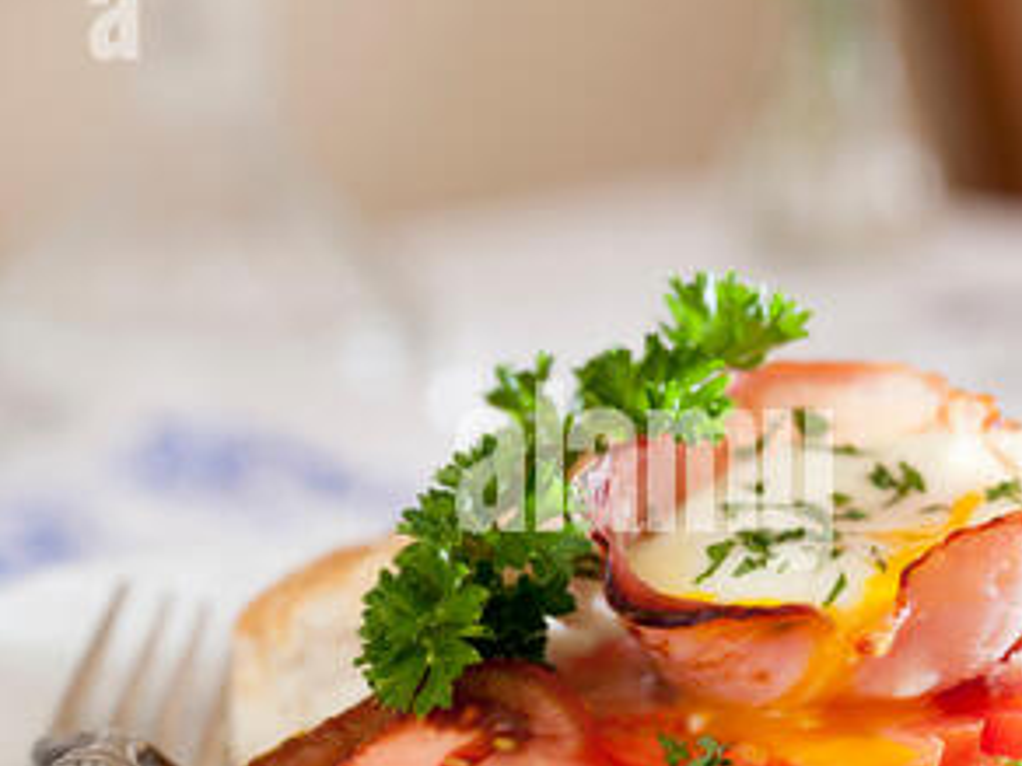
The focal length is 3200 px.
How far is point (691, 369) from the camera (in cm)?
54.6
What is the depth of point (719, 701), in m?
0.537
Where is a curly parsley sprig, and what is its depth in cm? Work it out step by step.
Pixel: (530, 501)
Opposite edges: (369, 683), (747, 285)
Apparent size = √((747 − 369)² + (683 − 285)²) = 549 px
Actual size ≈ 9.2 cm
Depth = focal length × actual size / apparent size = 3200 × 9.2 / 549 = 53.6 cm
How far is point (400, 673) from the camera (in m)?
0.521
